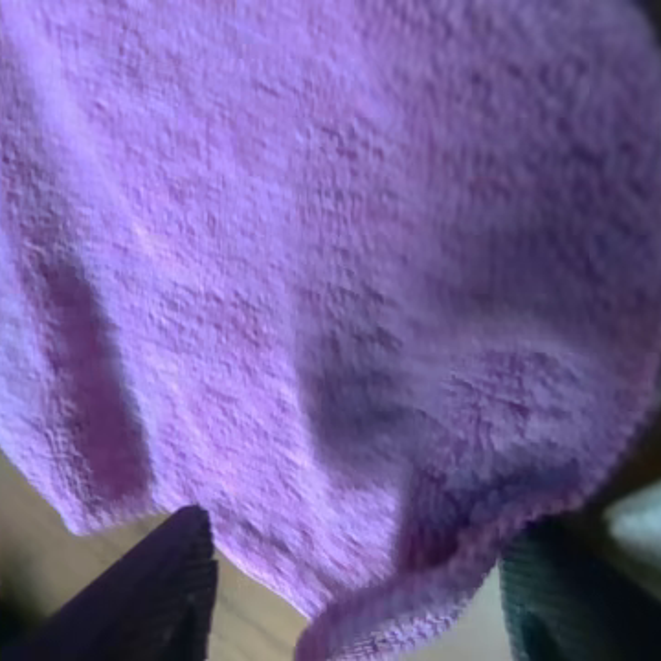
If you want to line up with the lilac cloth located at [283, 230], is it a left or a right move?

Relative to the end effector, the lilac cloth located at [283, 230] falls on the left.

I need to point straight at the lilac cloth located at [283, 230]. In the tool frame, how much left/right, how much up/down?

The alignment correction needed for the lilac cloth located at [283, 230] in the end effector's frame is 0.4 inches to the left and 1.8 inches up.

